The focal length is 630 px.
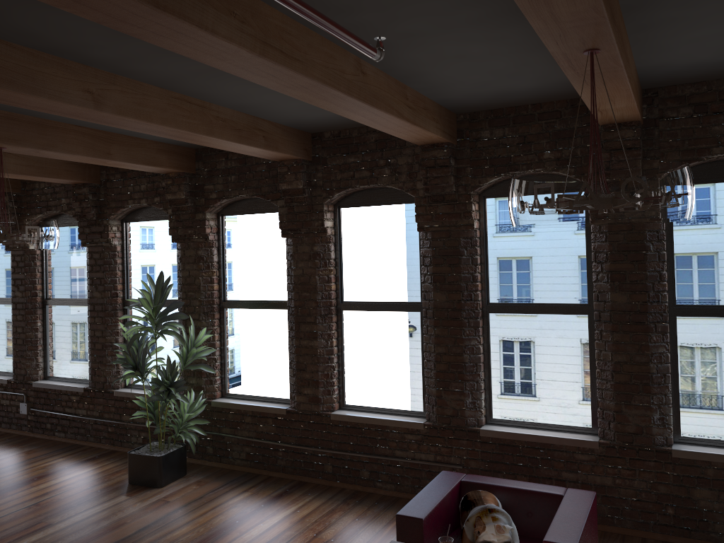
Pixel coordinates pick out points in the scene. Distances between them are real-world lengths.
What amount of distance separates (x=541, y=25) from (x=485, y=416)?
379cm

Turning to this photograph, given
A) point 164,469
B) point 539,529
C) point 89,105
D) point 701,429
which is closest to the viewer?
point 89,105

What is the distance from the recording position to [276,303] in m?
6.49

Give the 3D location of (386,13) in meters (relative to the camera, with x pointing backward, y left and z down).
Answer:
(-3.10, -0.12, -1.13)

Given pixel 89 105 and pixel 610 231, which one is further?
pixel 610 231

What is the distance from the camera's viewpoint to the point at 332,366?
20.0 ft

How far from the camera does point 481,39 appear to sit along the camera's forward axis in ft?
11.6

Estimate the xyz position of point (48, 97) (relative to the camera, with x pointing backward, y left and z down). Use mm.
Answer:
(-3550, 1777, -824)

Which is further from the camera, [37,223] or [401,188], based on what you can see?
[401,188]

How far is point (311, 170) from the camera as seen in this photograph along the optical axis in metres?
6.07

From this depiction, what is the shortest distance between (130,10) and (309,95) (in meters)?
1.41

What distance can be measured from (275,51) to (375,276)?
331 centimetres

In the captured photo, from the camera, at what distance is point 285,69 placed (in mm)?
3096

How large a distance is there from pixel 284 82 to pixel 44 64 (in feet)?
4.61

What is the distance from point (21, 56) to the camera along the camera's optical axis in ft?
11.2

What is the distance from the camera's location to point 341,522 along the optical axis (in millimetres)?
5150

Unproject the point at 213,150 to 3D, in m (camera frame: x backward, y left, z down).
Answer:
(-6.63, 1.57, -0.97)

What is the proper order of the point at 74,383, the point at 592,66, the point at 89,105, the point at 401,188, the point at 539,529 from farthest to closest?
the point at 74,383 → the point at 401,188 → the point at 539,529 → the point at 89,105 → the point at 592,66

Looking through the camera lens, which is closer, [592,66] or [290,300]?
[592,66]

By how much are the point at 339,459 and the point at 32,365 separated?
458cm

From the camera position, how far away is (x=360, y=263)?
20.0 ft

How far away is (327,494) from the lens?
5769mm

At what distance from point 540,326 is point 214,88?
323cm
